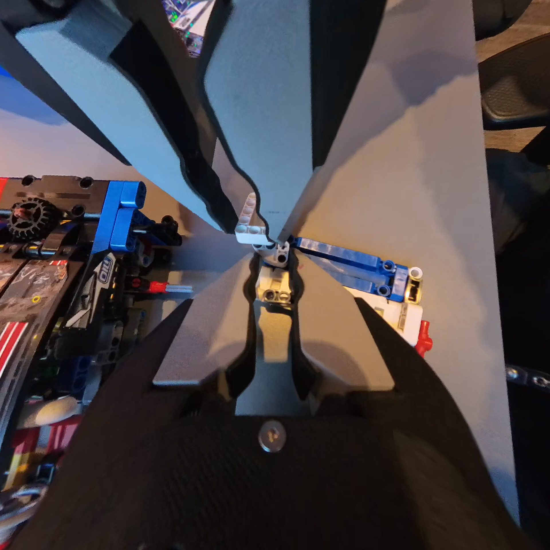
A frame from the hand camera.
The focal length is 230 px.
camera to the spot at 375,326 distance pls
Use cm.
The spot at 375,326 lies at roughly 8.2cm from the camera.
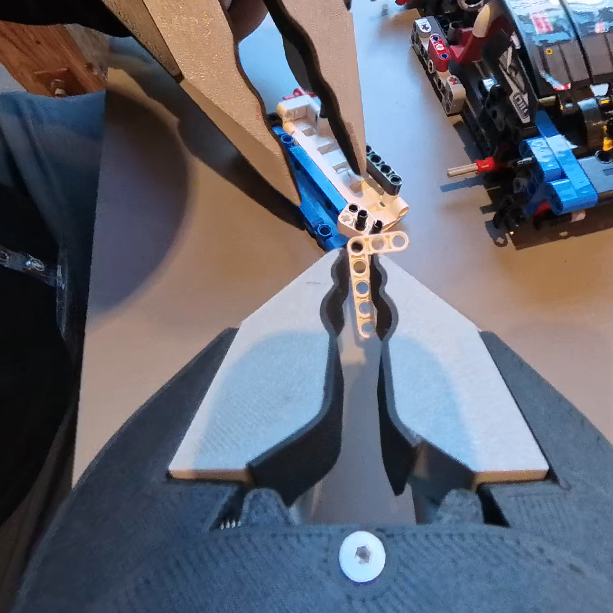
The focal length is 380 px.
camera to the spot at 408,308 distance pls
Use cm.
The spot at 408,308 lies at roughly 10.1cm from the camera.
